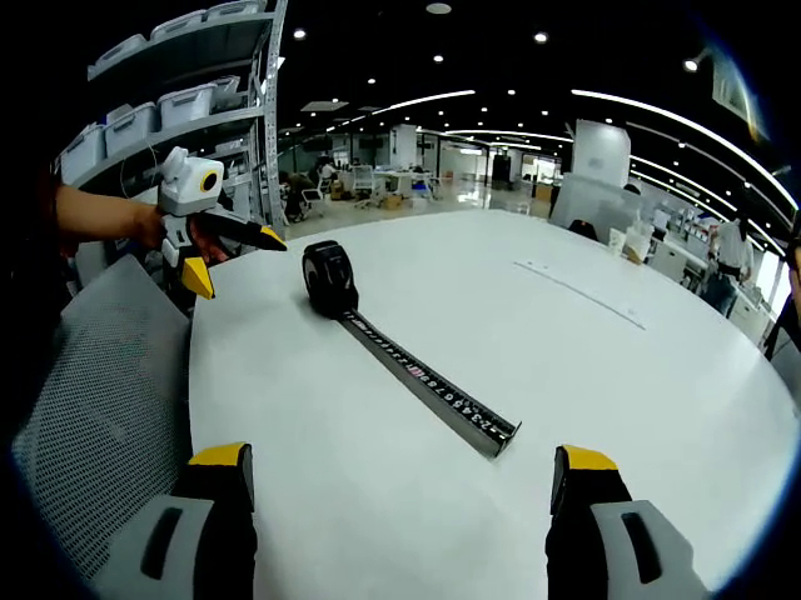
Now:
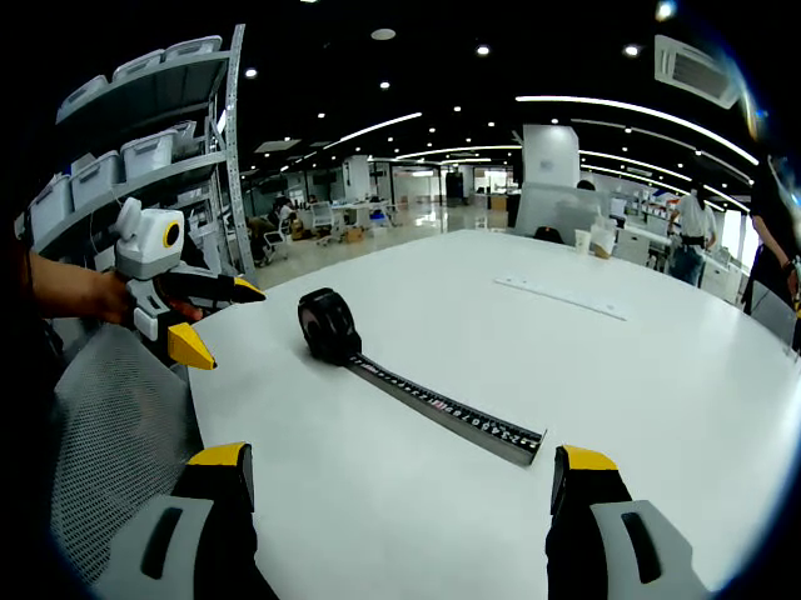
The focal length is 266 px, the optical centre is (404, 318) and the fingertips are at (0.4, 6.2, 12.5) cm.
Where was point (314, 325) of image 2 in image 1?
[313, 275]
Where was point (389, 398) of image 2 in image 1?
[371, 357]
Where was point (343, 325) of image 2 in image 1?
[339, 277]
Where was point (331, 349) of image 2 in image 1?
[326, 300]
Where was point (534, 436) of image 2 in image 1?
[506, 426]
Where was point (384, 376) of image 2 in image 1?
[371, 335]
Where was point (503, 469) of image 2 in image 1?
[466, 454]
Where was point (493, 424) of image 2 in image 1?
[467, 403]
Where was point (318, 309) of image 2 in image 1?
[318, 259]
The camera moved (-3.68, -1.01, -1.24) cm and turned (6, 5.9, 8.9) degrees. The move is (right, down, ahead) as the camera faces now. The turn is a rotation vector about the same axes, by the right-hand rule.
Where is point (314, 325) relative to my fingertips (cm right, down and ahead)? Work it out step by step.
Same point in image 1: (313, 275)
Lens distortion: small
Corrected for the turn = (313, 275) rotated by (-6, -5.9, -8.9) degrees = (279, 319)
Disparity in x = 279 - 314 = -35 px
Pixels from centre = 279 - 404 = -125 px
Depth = (focal length * move right - pixels from centre * move ahead) / disparity = (266 * (-3.68) - (-125) * (-1.24)) / (-35) = (-978.88 - 155) / (-35) = -1133.88 / (-35) = 32.4 cm
Right of the camera: about -11.3 cm
Down from the camera: about 0.9 cm
Offset = (right, down, depth) - fingertips = (-11.3, 0.9, 32.4) - (0.4, 6.2, 12.5) = (-11.7, -5.3, 19.9) cm
Would closing now pinch that exact spot? no
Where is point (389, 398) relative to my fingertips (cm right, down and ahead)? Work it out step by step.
Same point in image 1: (371, 357)
Lens distortion: small
Corrected for the turn = (371, 357) rotated by (-6, -5.9, -8.9) degrees = (351, 394)
Disparity in x = 351 - 389 = -38 px
Pixels from centre = 351 - 404 = -53 px
Depth = (focal length * move right - pixels from centre * move ahead) / disparity = (266 * (-3.68) - (-53) * (-1.24)) / (-38) = (-978.88 - 65.72) / (-38) = -1044.6 / (-38) = 27.5 cm
Right of the camera: about -1.5 cm
Down from the camera: about 8.5 cm
Offset = (right, down, depth) - fingertips = (-1.5, 8.5, 27.5) - (0.4, 6.2, 12.5) = (-1.9, 2.3, 15.0) cm
Would closing now pinch that exact spot? no
